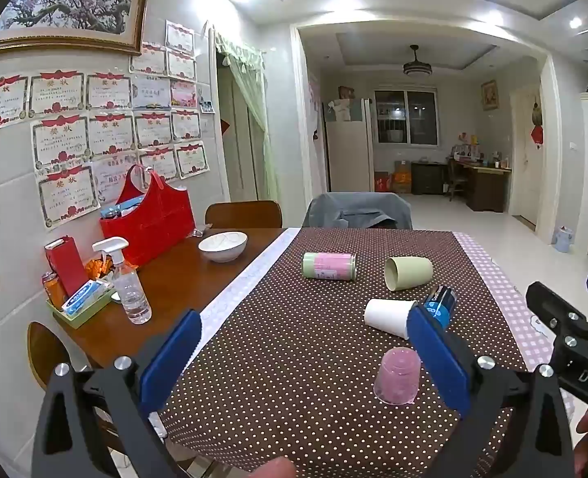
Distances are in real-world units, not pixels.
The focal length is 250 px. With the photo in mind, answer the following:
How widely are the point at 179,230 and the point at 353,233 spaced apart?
72.8 centimetres

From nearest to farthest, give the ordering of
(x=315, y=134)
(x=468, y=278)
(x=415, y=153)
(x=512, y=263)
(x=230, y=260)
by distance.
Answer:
(x=468, y=278)
(x=230, y=260)
(x=512, y=263)
(x=315, y=134)
(x=415, y=153)

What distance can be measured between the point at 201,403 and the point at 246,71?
231.6cm

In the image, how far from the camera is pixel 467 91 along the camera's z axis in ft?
11.527

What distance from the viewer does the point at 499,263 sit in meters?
1.762

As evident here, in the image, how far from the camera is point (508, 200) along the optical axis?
288.3 cm

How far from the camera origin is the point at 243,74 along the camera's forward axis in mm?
1789

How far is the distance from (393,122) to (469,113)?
171.1 cm

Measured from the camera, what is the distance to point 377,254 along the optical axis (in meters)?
0.724

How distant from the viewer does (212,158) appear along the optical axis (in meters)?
1.582

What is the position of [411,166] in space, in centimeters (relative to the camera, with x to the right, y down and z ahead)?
(225.5, -139.5, 433.3)

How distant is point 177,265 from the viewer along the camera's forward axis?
2.622 feet

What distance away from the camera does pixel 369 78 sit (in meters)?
4.045

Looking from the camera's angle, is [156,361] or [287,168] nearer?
[156,361]

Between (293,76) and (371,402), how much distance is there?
2.692m

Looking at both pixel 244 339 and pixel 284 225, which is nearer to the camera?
pixel 244 339

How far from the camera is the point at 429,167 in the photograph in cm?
413.9

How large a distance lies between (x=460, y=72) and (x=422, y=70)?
1.512 metres

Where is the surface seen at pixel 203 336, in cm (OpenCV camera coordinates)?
(-18.4, 19.8, 45.9)

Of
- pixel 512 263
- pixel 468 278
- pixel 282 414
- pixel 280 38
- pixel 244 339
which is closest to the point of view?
pixel 282 414

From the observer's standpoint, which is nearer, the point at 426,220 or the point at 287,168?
the point at 287,168

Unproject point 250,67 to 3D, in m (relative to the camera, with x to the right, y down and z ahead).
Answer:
(-0.412, -1.569, 1.884)

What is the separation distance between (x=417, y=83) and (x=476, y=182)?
2415 millimetres
